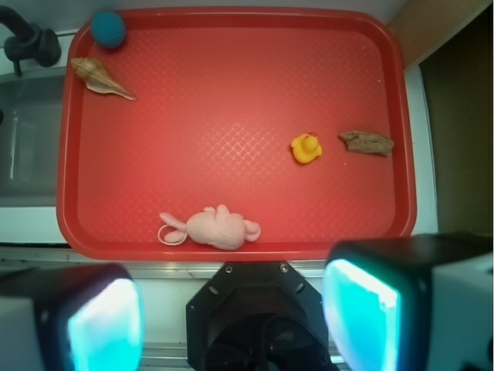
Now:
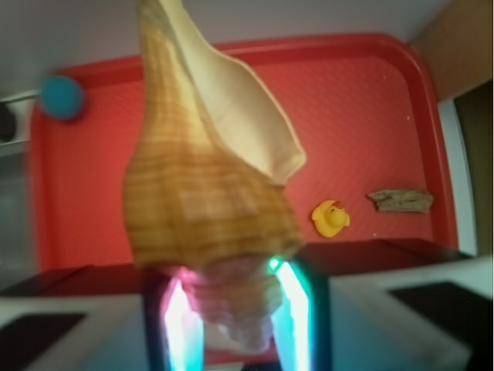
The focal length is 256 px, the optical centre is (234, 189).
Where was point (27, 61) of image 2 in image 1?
[83, 1]
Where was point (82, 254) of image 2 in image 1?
[103, 155]
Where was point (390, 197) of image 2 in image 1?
[357, 136]
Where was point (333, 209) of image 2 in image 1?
[308, 136]
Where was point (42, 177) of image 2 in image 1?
[80, 91]
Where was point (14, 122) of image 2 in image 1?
[62, 49]
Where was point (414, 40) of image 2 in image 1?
[390, 22]
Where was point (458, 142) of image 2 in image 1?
[422, 106]
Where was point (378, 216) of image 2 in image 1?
[348, 154]
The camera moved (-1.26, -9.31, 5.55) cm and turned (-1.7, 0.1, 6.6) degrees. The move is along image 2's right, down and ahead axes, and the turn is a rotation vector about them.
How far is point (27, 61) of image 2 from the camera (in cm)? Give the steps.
In image 1: (83, 1)
Lens distortion: too large to triangulate
Estimated depth ~ 22.2 cm
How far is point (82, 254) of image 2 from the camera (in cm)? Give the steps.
In image 1: (103, 155)
Lens distortion: too large to triangulate
Estimated depth ~ 23.8 cm
